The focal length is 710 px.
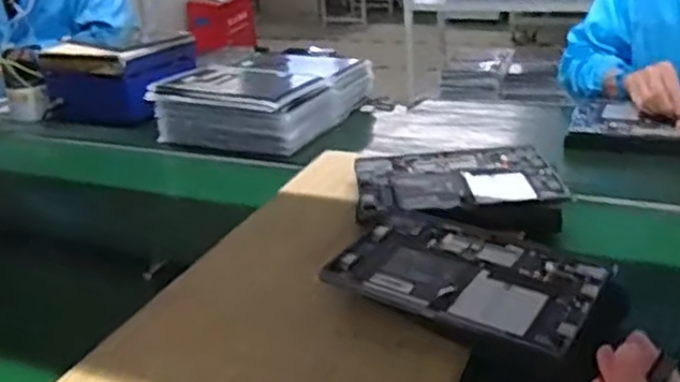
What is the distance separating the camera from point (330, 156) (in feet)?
3.401

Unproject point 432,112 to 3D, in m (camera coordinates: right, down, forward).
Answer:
(0.171, -0.145, 1.305)

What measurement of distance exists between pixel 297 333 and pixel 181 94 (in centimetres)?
66.3

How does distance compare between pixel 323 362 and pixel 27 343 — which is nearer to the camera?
pixel 323 362

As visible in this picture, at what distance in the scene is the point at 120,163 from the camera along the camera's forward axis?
4.260ft

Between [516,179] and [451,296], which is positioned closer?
[451,296]

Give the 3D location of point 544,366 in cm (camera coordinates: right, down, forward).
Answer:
(17.3, 14.8, 59.9)

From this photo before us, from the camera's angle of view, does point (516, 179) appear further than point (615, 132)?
No

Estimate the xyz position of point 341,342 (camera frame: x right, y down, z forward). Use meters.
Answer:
(0.001, 0.140, 0.656)

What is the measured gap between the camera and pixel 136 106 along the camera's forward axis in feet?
4.334

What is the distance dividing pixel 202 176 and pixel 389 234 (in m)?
0.566

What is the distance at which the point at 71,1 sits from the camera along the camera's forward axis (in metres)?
1.884

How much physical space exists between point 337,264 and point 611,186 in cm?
63.7

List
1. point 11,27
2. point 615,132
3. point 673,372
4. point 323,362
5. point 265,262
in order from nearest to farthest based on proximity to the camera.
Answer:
point 673,372
point 323,362
point 265,262
point 615,132
point 11,27

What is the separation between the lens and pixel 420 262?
29.17 inches

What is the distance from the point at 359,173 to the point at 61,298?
21.41 inches

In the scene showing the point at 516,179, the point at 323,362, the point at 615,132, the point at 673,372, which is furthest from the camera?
the point at 615,132

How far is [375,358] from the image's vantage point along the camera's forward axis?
640 millimetres

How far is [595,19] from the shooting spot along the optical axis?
1.314 m

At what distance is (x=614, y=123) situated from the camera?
109.5cm

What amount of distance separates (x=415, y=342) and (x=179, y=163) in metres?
0.743

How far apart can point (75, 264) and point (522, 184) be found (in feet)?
2.361

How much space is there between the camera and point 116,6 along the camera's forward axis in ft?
6.414
